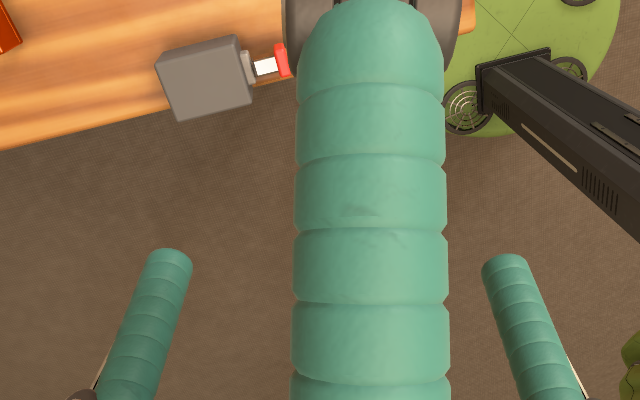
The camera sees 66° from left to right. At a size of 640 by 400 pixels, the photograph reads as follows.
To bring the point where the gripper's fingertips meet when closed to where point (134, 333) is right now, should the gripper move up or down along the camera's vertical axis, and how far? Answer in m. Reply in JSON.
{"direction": "down", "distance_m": 0.037}

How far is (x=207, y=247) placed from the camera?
5.271 ft

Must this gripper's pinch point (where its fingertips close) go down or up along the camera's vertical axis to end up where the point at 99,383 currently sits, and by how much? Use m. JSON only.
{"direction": "down", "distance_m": 0.046}

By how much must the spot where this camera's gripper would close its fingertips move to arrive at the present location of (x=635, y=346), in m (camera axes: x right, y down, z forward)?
(0.198, 0.097, 0.186)

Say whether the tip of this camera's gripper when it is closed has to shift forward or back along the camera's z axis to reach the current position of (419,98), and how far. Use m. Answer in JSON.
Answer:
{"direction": "back", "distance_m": 0.090}

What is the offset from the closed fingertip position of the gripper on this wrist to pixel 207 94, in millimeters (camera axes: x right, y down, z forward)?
(-129, -113, 413)

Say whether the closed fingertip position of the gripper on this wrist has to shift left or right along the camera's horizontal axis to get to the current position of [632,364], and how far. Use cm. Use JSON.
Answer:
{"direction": "right", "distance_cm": 19.3}

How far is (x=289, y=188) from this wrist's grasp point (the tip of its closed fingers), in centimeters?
139.7

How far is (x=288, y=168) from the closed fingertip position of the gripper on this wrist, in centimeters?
136.5

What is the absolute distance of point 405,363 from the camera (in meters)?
0.04

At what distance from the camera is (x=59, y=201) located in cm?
147.1

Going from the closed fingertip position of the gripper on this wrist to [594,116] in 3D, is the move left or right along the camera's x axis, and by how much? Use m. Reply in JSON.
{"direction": "right", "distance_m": 0.459}

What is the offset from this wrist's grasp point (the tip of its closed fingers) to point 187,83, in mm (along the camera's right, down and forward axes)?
(-149, -123, 405)

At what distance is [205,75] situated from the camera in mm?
533

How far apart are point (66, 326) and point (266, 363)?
0.73 metres

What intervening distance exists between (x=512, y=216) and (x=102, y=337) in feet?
4.90

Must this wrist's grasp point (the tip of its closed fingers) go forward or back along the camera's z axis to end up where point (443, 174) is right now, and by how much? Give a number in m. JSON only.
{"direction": "back", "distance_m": 0.088}

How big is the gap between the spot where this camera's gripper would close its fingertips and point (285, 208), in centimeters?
143.3

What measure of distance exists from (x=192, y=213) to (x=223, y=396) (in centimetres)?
87.0

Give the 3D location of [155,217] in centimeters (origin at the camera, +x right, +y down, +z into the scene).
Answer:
(-51.1, 5.4, 153.1)
